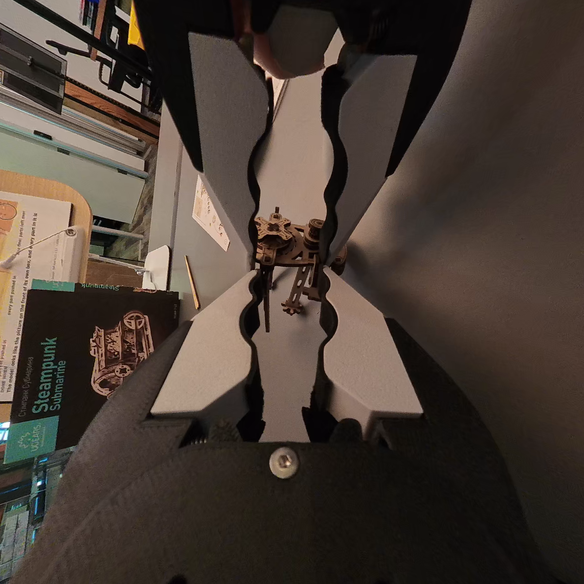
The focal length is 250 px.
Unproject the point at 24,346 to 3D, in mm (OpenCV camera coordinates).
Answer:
(-299, 61, 274)

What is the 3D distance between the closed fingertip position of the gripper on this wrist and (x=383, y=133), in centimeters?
8.2

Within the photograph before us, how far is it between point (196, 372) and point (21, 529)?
3825 millimetres

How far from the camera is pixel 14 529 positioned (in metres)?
2.170

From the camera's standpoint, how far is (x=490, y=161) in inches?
4.83

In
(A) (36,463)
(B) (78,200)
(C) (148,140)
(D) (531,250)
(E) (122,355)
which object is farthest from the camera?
(A) (36,463)

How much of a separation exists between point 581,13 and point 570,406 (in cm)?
16.5

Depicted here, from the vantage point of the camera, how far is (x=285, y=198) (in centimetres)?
23.4

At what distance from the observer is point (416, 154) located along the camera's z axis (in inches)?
5.87

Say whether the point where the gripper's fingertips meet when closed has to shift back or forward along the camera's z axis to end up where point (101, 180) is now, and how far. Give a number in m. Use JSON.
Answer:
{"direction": "forward", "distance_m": 3.363}

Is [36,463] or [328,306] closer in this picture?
[328,306]

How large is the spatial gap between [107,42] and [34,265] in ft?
7.517

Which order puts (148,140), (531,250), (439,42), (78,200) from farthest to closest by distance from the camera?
(148,140), (78,200), (531,250), (439,42)

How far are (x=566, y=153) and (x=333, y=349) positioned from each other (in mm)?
131

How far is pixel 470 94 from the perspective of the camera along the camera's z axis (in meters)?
0.131

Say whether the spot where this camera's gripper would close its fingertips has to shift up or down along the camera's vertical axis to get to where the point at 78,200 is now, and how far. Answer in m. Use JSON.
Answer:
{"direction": "up", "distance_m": 0.122}

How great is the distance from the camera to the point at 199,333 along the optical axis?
8.8 cm

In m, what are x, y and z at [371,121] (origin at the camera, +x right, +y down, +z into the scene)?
(0.030, -0.065, 0.093)

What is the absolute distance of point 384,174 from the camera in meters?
0.108

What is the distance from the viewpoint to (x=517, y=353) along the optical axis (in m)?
0.109

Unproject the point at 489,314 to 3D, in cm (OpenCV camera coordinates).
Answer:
(9.5, 1.1, 11.7)

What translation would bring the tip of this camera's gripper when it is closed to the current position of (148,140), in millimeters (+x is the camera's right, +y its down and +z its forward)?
(-1502, -1568, 2409)

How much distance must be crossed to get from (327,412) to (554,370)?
12.6cm

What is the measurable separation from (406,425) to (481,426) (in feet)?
0.060

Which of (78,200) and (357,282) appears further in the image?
(78,200)

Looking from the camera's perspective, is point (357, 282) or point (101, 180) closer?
point (357, 282)

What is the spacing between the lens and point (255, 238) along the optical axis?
130 mm
